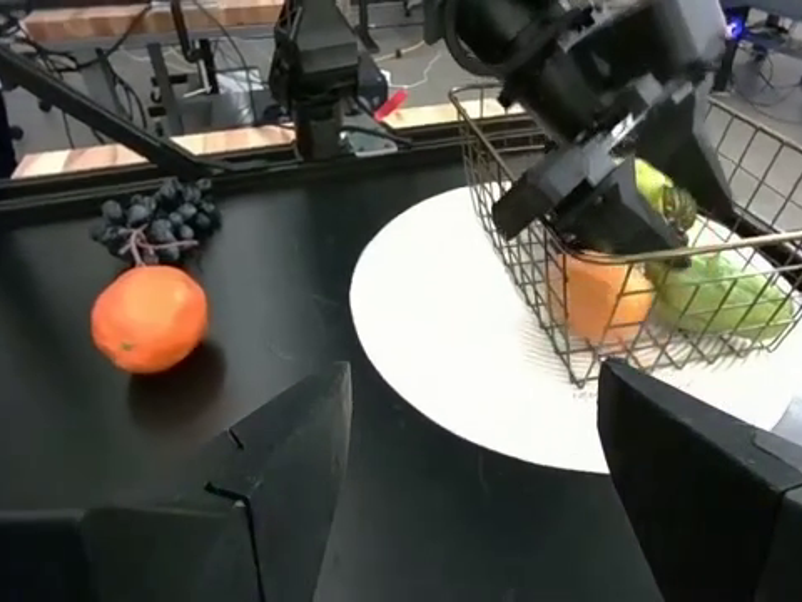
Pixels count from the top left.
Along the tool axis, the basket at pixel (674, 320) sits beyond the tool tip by 27.1 cm.
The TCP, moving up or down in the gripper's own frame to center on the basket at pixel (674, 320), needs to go 10.0 cm down.
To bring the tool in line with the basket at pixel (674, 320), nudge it right.
